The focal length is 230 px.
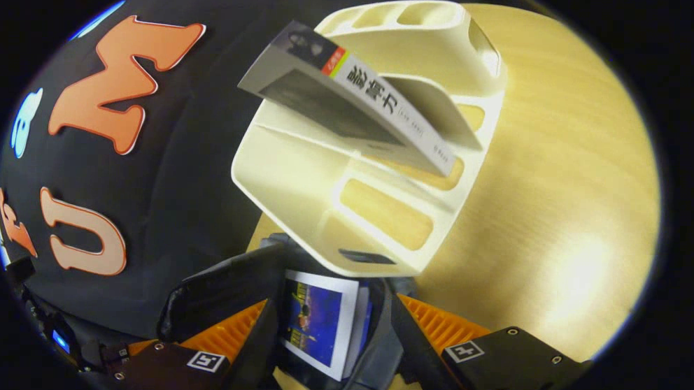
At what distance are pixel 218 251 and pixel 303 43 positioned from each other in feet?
1.82

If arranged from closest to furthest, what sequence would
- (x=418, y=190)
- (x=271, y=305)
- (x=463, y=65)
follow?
1. (x=271, y=305)
2. (x=463, y=65)
3. (x=418, y=190)

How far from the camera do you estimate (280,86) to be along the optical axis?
17.3cm

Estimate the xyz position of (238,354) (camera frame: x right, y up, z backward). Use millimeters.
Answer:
(-46, -79, -66)

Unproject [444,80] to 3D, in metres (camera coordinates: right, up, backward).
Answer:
(0.131, 0.170, -0.238)

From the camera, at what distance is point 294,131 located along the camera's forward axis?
0.30 m

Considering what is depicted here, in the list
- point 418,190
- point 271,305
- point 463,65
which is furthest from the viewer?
point 418,190

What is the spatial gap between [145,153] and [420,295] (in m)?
0.57

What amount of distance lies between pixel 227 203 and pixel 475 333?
54.2cm

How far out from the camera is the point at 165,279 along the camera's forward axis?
382 millimetres

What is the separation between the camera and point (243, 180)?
27.4 cm

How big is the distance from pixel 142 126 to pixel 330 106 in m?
0.41

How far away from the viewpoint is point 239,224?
51.9 cm

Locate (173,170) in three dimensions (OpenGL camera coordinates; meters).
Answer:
(-0.371, 0.070, -0.376)

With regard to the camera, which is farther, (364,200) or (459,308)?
(364,200)

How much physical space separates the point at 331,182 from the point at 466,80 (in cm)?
27.7

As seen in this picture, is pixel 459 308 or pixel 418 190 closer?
pixel 459 308

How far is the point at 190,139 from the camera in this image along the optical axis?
0.38 m

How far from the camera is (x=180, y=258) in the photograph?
16.21 inches

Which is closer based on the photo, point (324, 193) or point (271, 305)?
point (271, 305)

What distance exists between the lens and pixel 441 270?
247mm

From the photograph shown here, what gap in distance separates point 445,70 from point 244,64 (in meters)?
0.41

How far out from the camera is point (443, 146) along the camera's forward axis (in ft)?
0.68
